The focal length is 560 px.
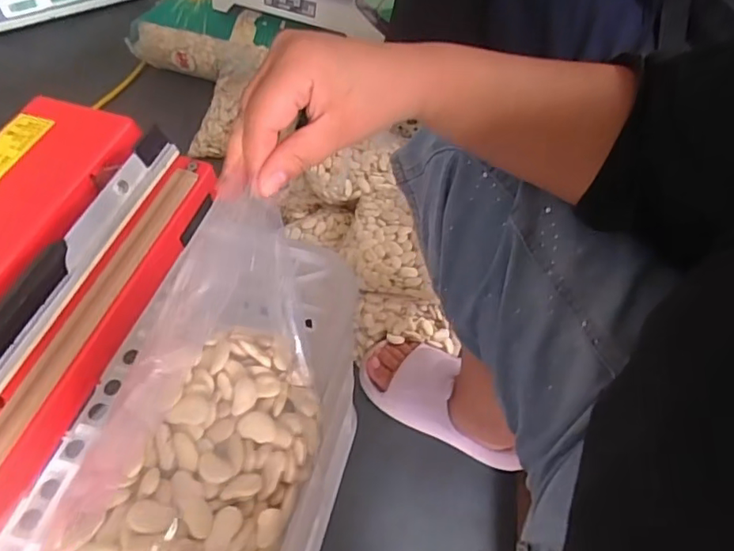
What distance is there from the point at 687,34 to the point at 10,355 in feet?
2.499

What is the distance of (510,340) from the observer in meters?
0.436

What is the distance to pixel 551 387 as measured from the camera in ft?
1.404

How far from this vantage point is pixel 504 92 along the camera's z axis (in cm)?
32.2

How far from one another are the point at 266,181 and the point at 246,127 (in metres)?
0.030

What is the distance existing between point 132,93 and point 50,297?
36.43 inches

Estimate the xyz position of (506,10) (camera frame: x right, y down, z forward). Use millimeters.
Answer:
(178, -337, 669)

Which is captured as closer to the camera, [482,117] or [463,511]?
[482,117]

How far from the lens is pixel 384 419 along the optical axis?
2.403ft

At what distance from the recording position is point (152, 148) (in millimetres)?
414

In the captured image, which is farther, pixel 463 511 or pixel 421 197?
pixel 463 511

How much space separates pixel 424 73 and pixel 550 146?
0.098m

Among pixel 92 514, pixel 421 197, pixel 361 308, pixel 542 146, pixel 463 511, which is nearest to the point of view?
pixel 92 514

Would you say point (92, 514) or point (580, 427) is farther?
point (580, 427)

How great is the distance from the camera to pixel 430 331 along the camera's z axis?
760 millimetres

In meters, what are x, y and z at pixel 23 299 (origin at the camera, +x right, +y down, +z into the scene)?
(-0.200, 0.013, 0.342)

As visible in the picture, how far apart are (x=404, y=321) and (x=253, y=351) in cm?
42.3

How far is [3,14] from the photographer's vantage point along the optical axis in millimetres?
1168

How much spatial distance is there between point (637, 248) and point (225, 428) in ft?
0.958

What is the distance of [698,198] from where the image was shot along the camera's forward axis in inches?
12.86

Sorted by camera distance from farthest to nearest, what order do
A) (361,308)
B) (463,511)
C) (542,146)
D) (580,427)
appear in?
(361,308) > (463,511) > (580,427) > (542,146)

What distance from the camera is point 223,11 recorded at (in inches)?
39.04

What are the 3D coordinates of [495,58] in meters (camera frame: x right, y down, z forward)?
(0.081, -0.135, 0.331)
